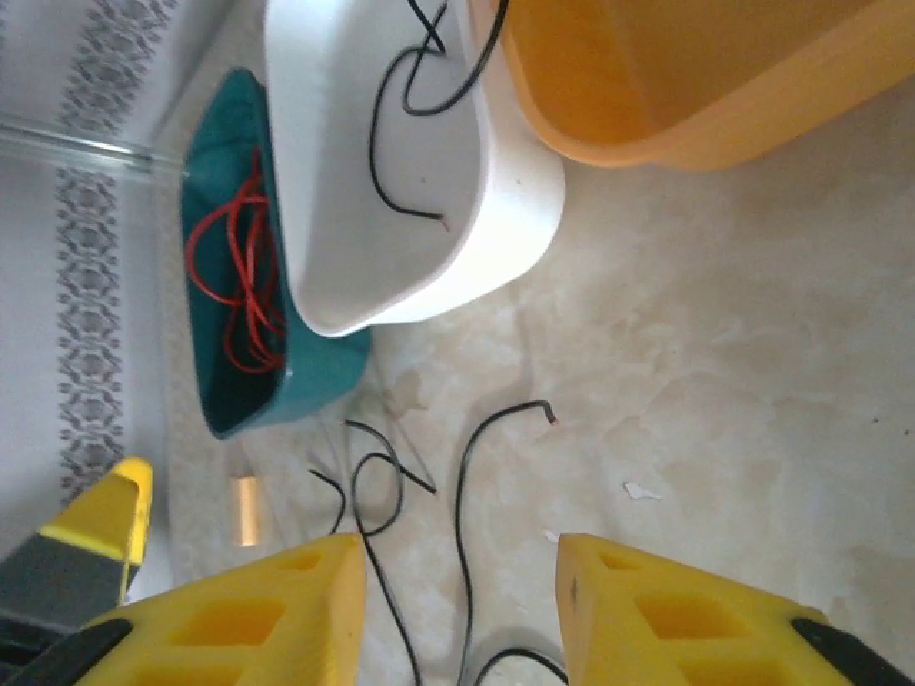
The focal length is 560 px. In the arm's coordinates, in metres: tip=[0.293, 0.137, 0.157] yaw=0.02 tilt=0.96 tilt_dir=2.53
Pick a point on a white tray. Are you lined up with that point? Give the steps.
White tray: pixel (366, 265)
Where the gripper would land if lowered vertically: (783, 467)
Offset right in the image ≈ -0.220 m
Offset up in the image ≈ 0.100 m
Image right, in the arm's axes = (cos(yaw), sin(yaw)) = (cos(0.02), sin(0.02)) = (1.000, 0.020)
Image up, in the arm's axes = (-sin(yaw), cos(yaw)) = (-0.020, 1.000)
Move = offset right × image right + offset up × image up = -0.220 × (1.000, 0.020) + 0.100 × (-0.020, 1.000) = (-0.222, 0.096) m
New position = tip + move = (0.293, 0.137) + (-0.222, 0.096) = (0.071, 0.233) m
Length of the move = √((-0.222)² + 0.096²) = 0.242 m
Lined up (within 0.02 m)? 0.242 ≥ 0.02, so no
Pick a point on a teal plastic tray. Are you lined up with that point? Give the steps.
Teal plastic tray: pixel (325, 368)
Where the gripper would land if lowered vertically: (783, 467)
Offset right in the image ≈ -0.236 m
Offset up in the image ≈ 0.038 m
Image right, in the arm's axes = (cos(yaw), sin(yaw)) = (cos(0.02), sin(0.02)) = (1.000, 0.020)
Image up, in the arm's axes = (-sin(yaw), cos(yaw)) = (-0.020, 1.000)
Move = offset right × image right + offset up × image up = -0.236 × (1.000, 0.020) + 0.038 × (-0.020, 1.000) = (-0.237, 0.033) m
New position = tip + move = (0.293, 0.137) + (-0.237, 0.033) = (0.056, 0.170) m
Length of the move = √((-0.237)² + 0.033²) = 0.239 m
Lined up (within 0.02 m)? 0.239 ≥ 0.02, so no
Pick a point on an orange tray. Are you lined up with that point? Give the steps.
Orange tray: pixel (691, 85)
Where the gripper would land if lowered vertically: (783, 467)
Offset right in the image ≈ -0.024 m
Offset up in the image ≈ 0.141 m
Image right, in the arm's axes = (cos(yaw), sin(yaw)) = (cos(0.02), sin(0.02)) = (1.000, 0.020)
Image up, in the arm's axes = (-sin(yaw), cos(yaw)) = (-0.020, 1.000)
Move = offset right × image right + offset up × image up = -0.024 × (1.000, 0.020) + 0.141 × (-0.020, 1.000) = (-0.027, 0.141) m
New position = tip + move = (0.293, 0.137) + (-0.027, 0.141) = (0.266, 0.278) m
Length of the move = √((-0.027)² + 0.141²) = 0.144 m
Lined up (within 0.02 m)? 0.144 ≥ 0.02, so no
